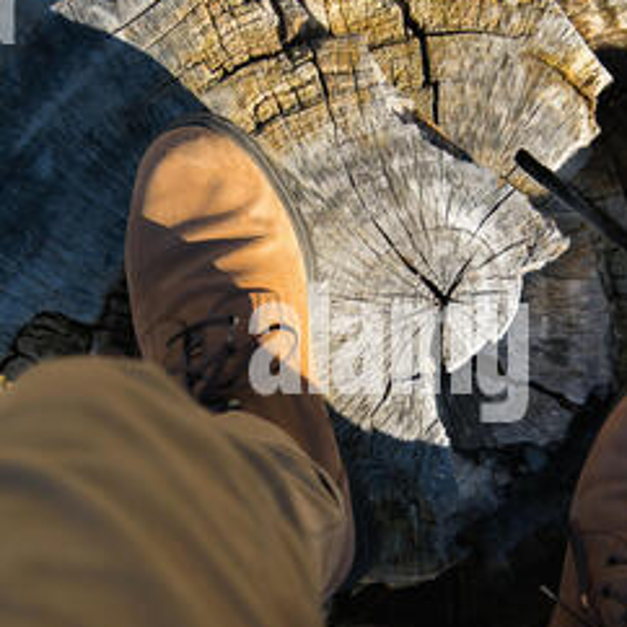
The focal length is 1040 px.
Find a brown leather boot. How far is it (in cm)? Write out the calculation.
Position in the image: (229, 283)
Opposite edges: (172, 133), (343, 573)
Size in pixels = √((343 − 172)² + (573 − 133)²) = 472 px
Physical size ≈ 27.0 cm
Depth = focal length × physical size ÷ size in pixels = 1040 × 27.0 ÷ 472 = 59.5 cm
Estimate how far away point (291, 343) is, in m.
0.594
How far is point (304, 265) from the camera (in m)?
0.588
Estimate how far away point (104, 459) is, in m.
0.365
